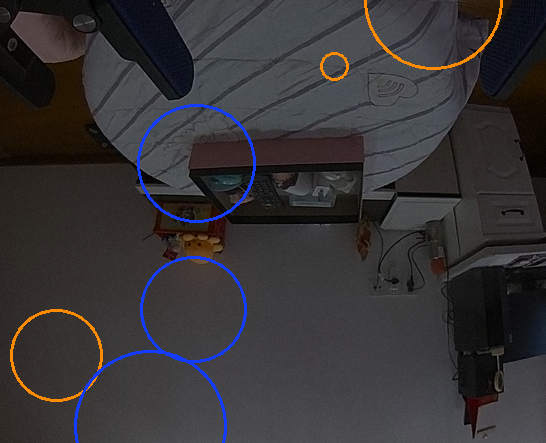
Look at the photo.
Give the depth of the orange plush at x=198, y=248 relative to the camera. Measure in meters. 1.58
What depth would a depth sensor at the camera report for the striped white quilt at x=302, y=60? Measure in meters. 0.36
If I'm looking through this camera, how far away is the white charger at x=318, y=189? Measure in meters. 0.58
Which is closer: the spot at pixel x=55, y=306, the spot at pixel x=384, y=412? spot at pixel x=384, y=412
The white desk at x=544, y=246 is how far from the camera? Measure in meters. 1.05
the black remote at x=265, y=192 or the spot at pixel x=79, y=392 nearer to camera black remote at x=265, y=192
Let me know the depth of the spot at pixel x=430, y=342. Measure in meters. 1.50
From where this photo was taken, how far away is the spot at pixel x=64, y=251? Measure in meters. 1.89
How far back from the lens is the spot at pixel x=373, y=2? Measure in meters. 0.28
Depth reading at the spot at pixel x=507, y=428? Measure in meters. 1.28
